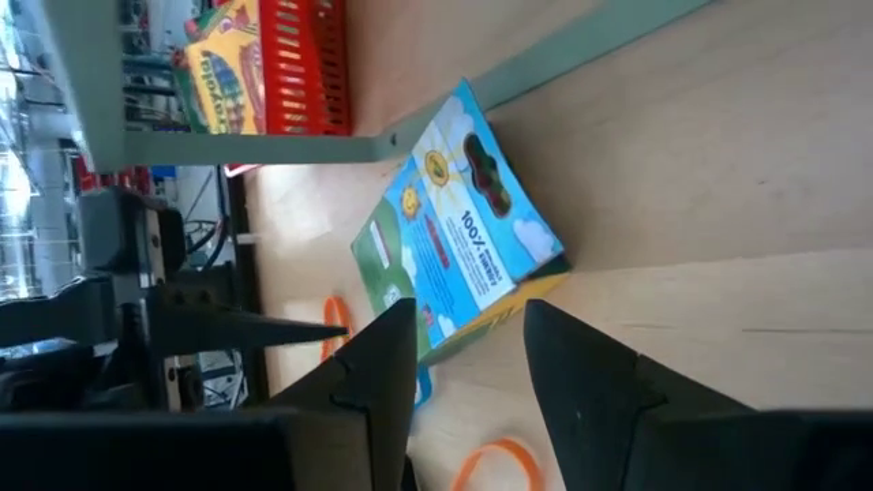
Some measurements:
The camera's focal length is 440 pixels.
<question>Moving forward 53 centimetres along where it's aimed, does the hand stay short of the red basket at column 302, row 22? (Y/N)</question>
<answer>N</answer>
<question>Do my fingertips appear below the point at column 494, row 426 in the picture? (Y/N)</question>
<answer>N</answer>
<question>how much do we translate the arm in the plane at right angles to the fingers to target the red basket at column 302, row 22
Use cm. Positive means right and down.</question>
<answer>[-10.0, -9.0]</answer>
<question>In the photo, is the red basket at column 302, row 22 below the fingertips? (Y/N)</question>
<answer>N</answer>
